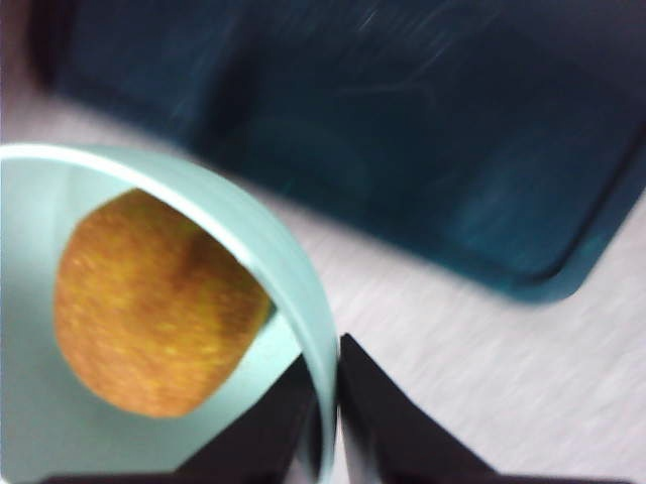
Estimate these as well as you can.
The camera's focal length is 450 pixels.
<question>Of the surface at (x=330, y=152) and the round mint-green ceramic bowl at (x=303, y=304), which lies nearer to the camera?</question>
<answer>the round mint-green ceramic bowl at (x=303, y=304)</answer>
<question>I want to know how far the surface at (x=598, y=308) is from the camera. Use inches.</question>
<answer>8.4 inches</answer>
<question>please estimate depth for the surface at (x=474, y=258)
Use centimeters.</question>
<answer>20.9 centimeters</answer>
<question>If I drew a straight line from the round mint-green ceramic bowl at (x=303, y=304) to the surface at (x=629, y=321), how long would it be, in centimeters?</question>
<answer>18.8 centimeters</answer>
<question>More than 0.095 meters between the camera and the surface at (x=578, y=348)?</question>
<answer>yes</answer>
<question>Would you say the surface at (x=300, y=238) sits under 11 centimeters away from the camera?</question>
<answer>no</answer>
